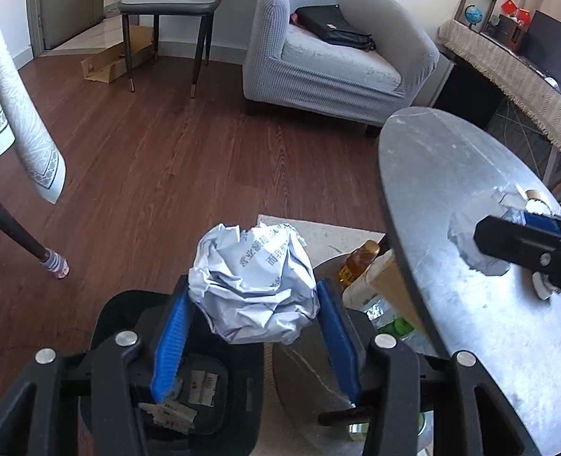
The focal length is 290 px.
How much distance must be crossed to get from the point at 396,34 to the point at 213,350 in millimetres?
1285

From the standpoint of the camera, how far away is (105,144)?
86.4cm

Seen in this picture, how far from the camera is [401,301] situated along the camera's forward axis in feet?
1.08

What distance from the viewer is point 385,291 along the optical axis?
34.4 cm

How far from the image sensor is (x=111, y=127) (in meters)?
0.92

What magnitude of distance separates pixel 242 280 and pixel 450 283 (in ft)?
0.48

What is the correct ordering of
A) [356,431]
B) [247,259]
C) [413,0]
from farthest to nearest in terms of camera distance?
[413,0] > [356,431] > [247,259]

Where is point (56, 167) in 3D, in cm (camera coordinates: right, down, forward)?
(-34.5, -9.0, 34.4)

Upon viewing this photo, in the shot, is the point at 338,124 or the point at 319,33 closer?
the point at 319,33

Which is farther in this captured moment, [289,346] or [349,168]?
[349,168]

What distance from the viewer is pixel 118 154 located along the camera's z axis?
0.85 m

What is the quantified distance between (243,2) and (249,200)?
3.605 ft

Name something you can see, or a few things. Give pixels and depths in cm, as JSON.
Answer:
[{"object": "dark trash bin", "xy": [106, 318], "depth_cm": 32.5}, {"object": "table", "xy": [446, 162], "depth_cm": 27.4}]

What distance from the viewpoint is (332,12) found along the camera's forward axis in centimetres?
106.5

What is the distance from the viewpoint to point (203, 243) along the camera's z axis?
11.3cm

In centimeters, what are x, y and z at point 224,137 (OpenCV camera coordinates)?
(-20.4, -33.1, 102.0)

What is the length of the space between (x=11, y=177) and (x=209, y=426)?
99.6 cm

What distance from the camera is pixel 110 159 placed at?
83.0 cm
